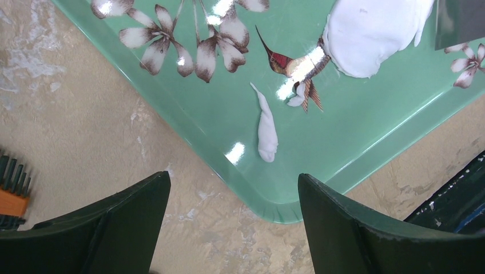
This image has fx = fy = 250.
Would the centre of the photo get closer to the soft white dough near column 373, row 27 if the soft white dough were nudged slightly leftward? yes
Which sideways direction, right or left, would bring the gripper nearer to the soft white dough as the camera sees it? right
